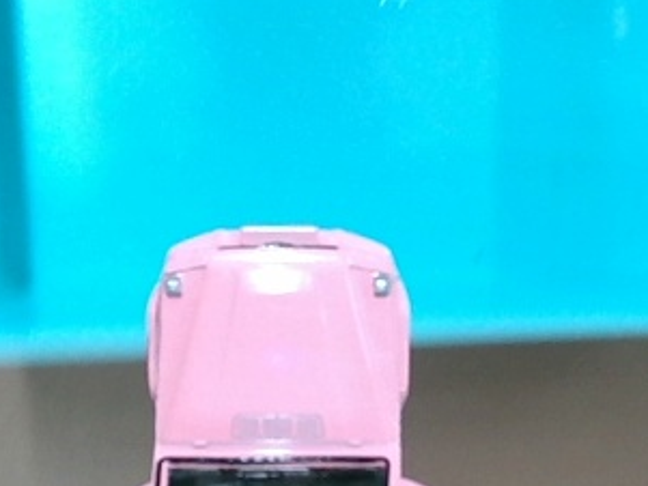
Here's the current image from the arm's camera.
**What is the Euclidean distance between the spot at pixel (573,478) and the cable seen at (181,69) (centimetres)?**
Not in the image.

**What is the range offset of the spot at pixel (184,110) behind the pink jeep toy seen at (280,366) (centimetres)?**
16.4 cm.

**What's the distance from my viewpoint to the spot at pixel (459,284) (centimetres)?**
35.0 cm.

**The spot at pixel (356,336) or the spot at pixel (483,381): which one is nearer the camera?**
The spot at pixel (356,336).

